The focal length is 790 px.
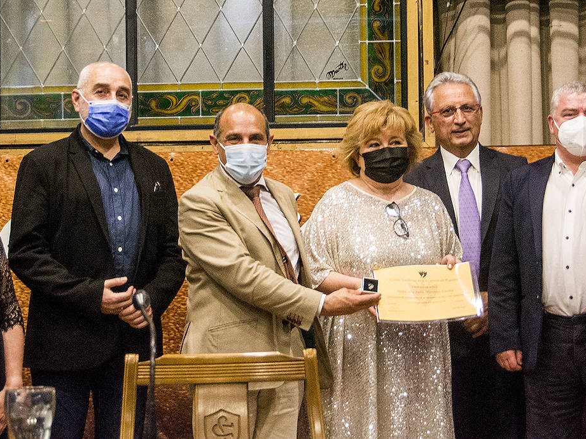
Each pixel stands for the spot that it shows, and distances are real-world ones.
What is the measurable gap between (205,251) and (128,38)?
2.46m

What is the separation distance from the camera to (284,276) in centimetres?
253

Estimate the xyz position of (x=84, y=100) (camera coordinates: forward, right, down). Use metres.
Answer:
(2.81, -0.73, -0.42)

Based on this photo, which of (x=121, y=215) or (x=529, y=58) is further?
(x=529, y=58)

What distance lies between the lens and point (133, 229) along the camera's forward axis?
108 inches

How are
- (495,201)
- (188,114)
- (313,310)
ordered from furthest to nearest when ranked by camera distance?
(188,114) → (495,201) → (313,310)

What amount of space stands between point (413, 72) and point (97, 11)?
6.14 ft

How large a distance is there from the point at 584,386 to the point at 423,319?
26.3 inches

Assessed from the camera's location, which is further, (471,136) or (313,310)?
(471,136)

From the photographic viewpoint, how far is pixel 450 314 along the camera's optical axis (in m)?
2.44

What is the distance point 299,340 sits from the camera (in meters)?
2.53

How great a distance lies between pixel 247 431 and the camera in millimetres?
2042

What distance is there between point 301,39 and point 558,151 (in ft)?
6.92

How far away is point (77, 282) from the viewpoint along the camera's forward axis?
257 cm

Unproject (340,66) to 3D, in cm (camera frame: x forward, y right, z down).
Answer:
(448, 27, -87)

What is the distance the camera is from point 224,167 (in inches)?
102

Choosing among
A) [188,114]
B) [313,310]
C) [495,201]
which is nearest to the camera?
[313,310]

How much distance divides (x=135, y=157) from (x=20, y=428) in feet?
4.69

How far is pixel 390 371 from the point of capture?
100 inches

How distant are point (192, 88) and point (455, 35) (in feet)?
5.28

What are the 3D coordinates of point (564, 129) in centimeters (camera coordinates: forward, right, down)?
(273, 95, -31)

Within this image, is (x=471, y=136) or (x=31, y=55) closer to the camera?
(x=471, y=136)

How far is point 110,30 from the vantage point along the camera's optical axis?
464 centimetres
